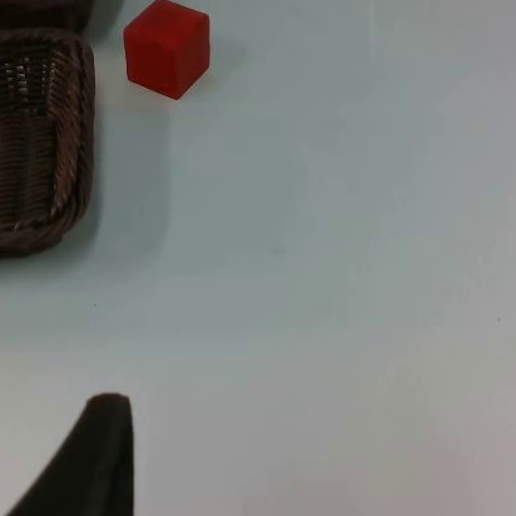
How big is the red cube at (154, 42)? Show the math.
True size ≈ 7.3 cm
Opposite edges: (124, 31), (208, 63)
Apparent size = √((208 − 124)² + (63 − 31)²) = 90 px
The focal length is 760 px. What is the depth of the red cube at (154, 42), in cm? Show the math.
Distance = focal length × true size ÷ apparent size = 760 × 7.3 ÷ 90 = 61.6 cm
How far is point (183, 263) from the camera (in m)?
0.488
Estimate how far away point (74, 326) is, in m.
0.462
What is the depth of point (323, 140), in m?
0.556
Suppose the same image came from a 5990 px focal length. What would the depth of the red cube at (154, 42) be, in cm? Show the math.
Distance = focal length × true size ÷ apparent size = 5990 × 7.3 ÷ 90 = 485.9 cm
